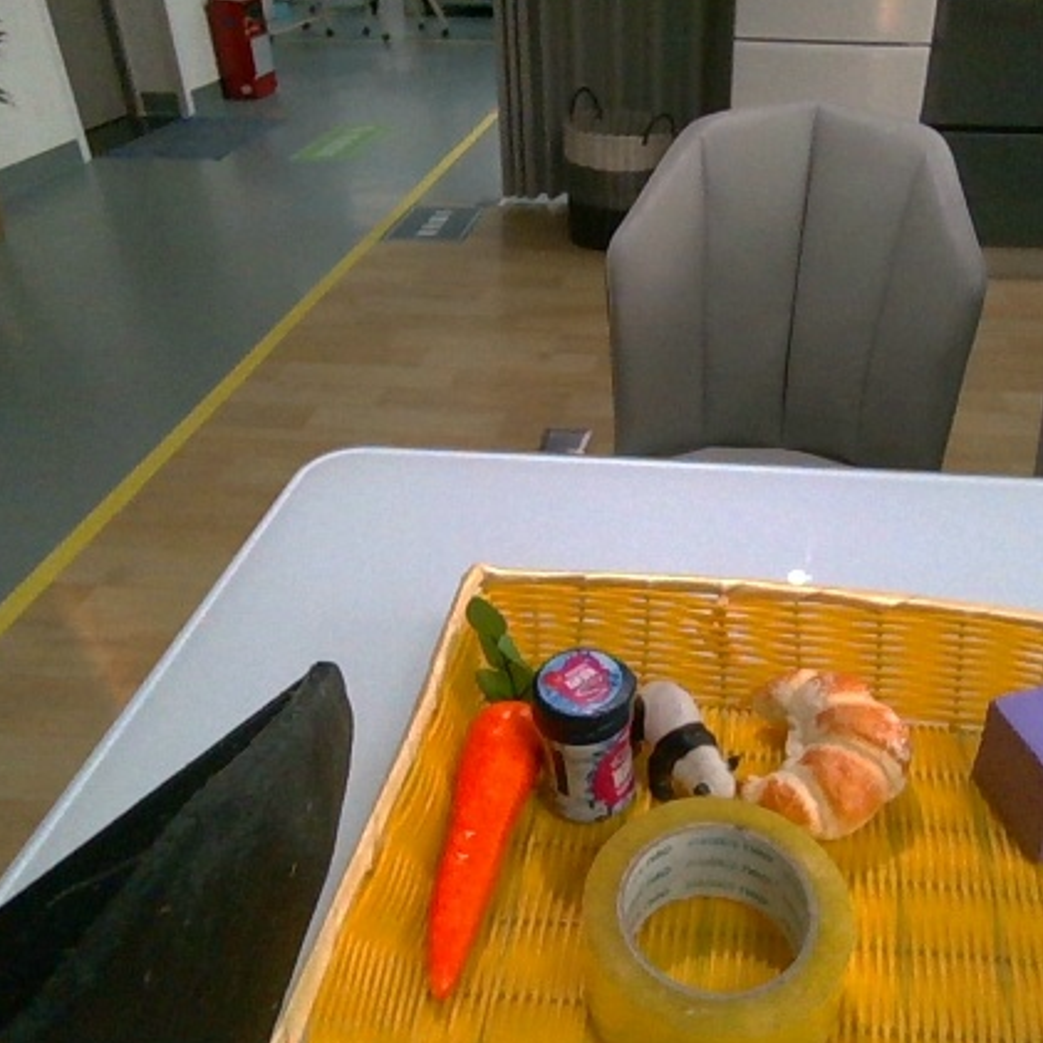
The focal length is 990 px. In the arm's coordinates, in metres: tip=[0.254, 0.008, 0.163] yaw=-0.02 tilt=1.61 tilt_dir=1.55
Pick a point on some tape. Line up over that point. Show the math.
Tape: at (719, 935)
Going straight down, the gripper lands: below the picture
Offset right in the picture ≈ 0.034 m
Offset up in the picture ≈ 0.224 m
Picture right, in the arm's axes = (cos(yaw), sin(yaw)) = (cos(-0.02), sin(-0.02)) = (1.000, -0.020)
Picture up, in the arm's axes = (-sin(yaw), cos(yaw)) = (0.020, 1.000)
Move = offset right × picture right + offset up × picture up = 0.034 × (1.000, -0.020) + 0.224 × (0.020, 1.000) = (0.038, 0.223) m
Target = tip + move = (0.254, 0.008) + (0.038, 0.223) = (0.292, 0.231) m
Distance to move = √(0.038² + 0.223²) = 0.226 m
Already lined up (within 0.02 m)? 0.226 ≥ 0.02, so no
